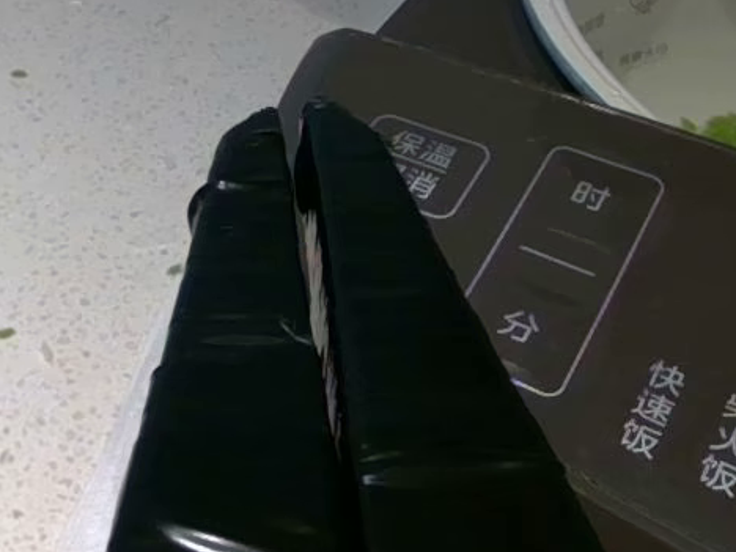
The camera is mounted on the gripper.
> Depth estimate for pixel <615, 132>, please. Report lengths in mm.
It's roughly 185 millimetres from the lens.
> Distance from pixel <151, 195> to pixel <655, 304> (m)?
Somewhere around 0.320 metres.
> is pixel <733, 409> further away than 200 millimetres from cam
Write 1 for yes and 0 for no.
0
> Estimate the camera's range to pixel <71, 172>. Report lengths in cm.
I'd say 45.6 centimetres.
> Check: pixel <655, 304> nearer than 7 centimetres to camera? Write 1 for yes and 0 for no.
0
